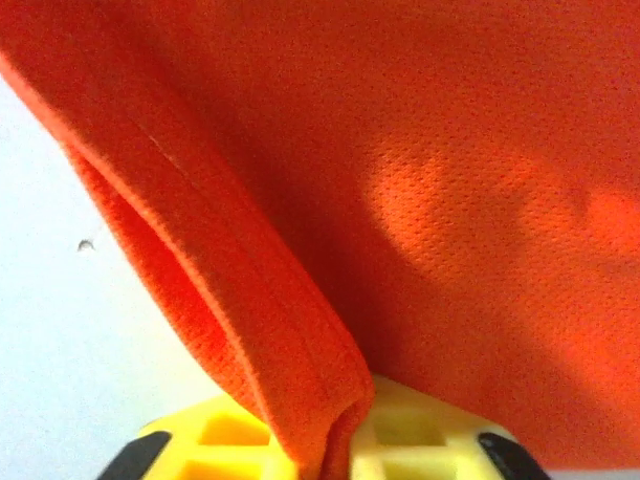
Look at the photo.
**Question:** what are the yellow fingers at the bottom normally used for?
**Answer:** they're used for gripping and holding things.

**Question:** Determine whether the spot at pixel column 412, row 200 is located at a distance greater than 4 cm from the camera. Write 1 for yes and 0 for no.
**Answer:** 1

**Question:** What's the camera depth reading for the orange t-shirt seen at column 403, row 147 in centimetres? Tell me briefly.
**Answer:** 7.6 cm or so.

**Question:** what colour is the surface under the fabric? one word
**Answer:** white

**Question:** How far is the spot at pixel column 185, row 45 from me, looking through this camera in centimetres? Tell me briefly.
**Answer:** Estimated at 7.1 cm.

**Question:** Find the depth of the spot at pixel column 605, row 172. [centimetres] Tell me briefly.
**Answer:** It's about 7.9 cm away.

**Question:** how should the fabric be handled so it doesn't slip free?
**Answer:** keep a firm pinch on the folded edge and move it slowly.

